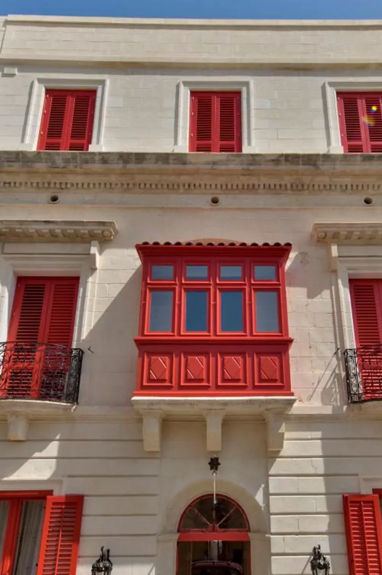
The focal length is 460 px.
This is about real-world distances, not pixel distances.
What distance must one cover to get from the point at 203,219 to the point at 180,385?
388cm

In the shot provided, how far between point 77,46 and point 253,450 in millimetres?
10650

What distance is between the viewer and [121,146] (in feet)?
36.6

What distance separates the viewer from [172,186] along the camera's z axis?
34.1ft

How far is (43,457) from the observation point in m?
7.92

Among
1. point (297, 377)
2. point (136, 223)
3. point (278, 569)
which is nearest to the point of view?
point (278, 569)

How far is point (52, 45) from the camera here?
12560 mm

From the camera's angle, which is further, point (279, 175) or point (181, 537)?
point (279, 175)

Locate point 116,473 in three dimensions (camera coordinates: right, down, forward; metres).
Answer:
(-1.29, 3.27, 7.72)

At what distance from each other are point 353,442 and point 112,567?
4650mm

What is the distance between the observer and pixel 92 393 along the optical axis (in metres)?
8.40

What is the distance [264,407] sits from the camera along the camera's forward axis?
7.56 m

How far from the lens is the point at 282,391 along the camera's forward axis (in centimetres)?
768

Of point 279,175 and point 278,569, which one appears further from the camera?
point 279,175

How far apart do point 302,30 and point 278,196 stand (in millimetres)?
5032

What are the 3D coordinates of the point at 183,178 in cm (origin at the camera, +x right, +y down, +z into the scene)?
(-11, -228, 1038)

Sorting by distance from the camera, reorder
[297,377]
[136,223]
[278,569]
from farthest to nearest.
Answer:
[136,223] > [297,377] > [278,569]

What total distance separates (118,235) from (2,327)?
2.96 metres

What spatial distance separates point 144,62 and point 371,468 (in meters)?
10.6

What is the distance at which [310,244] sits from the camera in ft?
31.9

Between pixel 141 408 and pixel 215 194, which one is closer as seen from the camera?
pixel 141 408

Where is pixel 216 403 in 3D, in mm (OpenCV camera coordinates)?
(450, 2024, 7610)

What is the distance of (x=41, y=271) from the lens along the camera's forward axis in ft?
32.1
